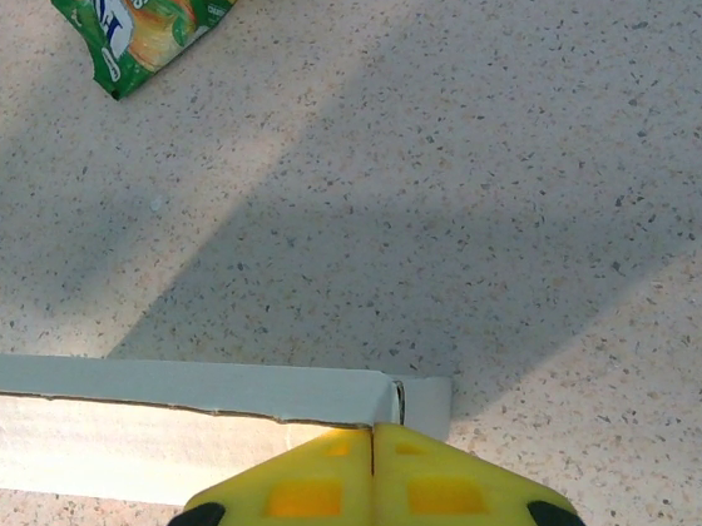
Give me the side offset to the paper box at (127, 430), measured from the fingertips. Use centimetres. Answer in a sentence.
The lateral offset of the paper box at (127, 430) from the gripper fingertips is 5.7 cm left.

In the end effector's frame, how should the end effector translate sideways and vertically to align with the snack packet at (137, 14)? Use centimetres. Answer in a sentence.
The in-plane displacement from the gripper axis to the snack packet at (137, 14) amounts to 14.5 cm left and 8.1 cm up.

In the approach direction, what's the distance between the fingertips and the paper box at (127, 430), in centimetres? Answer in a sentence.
The along-axis distance from the fingertips to the paper box at (127, 430) works out to 1.7 cm.

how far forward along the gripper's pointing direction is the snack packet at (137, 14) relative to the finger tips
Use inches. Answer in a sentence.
The snack packet at (137, 14) lies ahead of the gripper tips, along the gripper axis, by 10.7 in.

